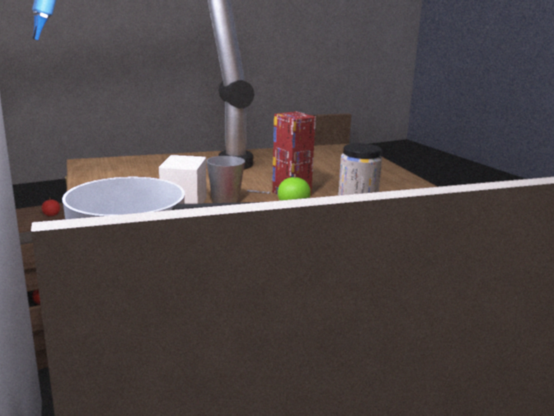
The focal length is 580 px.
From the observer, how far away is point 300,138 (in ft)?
4.22

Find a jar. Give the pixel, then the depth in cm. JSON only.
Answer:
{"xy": [359, 169], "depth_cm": 117.0}

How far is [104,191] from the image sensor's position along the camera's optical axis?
1.06 m

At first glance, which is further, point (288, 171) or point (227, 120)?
point (227, 120)

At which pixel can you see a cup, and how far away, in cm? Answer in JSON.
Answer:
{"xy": [225, 178], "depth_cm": 124.1}

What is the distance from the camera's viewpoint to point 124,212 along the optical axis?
109.4cm

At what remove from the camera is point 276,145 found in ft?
4.35

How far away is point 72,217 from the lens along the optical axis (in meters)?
0.92

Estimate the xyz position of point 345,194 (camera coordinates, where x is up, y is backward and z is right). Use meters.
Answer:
(0.029, -1.203, 0.142)

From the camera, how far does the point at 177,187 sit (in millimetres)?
1037

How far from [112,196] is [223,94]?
1.749 feet

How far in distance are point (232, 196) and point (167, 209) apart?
0.34 m

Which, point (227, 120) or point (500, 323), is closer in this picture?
point (500, 323)

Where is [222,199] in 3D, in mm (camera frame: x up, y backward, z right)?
(19, -1264, -120)

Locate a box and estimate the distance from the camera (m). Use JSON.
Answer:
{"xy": [186, 176], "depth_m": 1.209}

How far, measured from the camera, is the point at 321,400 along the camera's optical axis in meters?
0.66

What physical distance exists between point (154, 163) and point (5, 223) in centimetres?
40.1

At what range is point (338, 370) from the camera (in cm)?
65.4

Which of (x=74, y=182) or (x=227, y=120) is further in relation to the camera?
(x=227, y=120)

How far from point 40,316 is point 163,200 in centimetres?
101.5
